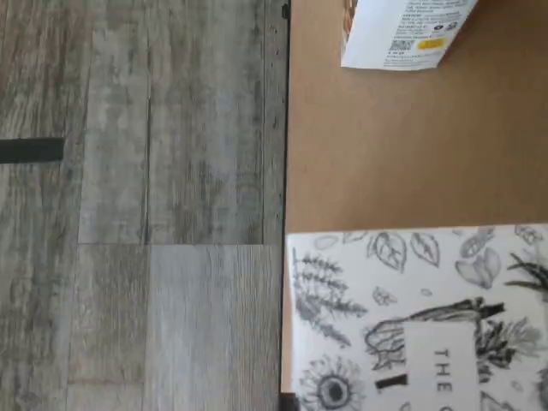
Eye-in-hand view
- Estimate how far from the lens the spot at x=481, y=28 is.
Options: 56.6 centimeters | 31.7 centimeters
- 31.7 centimeters
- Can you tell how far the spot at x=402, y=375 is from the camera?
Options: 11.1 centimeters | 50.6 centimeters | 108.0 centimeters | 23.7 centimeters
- 11.1 centimeters
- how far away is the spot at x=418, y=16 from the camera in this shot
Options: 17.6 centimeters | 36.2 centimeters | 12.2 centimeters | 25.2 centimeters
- 25.2 centimeters
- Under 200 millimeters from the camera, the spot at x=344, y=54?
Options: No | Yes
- No
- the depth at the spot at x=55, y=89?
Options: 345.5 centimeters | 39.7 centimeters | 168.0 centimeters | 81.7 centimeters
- 39.7 centimeters
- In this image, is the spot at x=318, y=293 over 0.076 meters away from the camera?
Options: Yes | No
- Yes
